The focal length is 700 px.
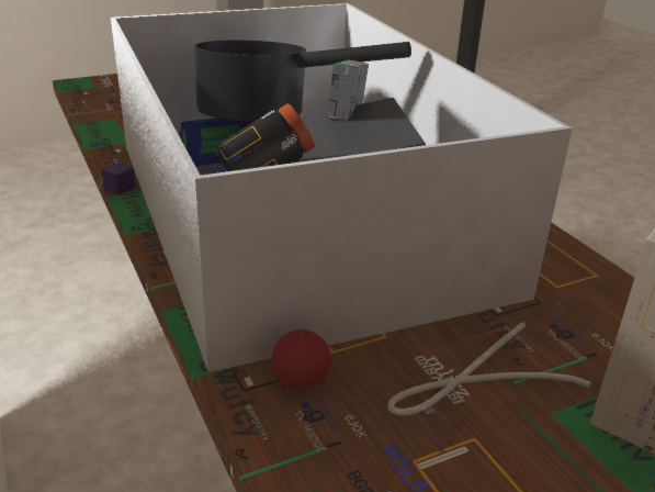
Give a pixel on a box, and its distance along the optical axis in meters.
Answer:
(347, 88), 0.890 meters

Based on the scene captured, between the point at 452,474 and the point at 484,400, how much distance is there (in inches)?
4.14

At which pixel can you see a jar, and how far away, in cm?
(267, 142), 77.5 cm

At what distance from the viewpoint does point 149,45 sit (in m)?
1.12

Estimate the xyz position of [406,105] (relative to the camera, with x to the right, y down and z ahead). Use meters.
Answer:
(0.119, -0.212, 1.067)

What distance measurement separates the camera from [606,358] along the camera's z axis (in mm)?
766

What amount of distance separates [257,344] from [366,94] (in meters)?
0.60

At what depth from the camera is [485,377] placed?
0.72 metres

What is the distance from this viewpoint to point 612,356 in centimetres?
63.7

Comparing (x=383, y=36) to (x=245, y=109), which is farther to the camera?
(x=383, y=36)

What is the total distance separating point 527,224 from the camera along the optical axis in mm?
789

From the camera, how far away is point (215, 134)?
107.0cm

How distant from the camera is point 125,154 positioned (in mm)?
1178

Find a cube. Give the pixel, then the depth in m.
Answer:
(119,178), 1.040 m

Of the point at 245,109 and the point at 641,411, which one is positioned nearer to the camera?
the point at 641,411

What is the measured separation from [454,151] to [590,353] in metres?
0.28

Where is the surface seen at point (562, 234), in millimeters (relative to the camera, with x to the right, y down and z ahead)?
(329, -16, 995)

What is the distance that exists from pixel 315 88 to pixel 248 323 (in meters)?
0.67

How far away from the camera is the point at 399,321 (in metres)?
0.79

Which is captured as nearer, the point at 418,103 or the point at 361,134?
the point at 361,134
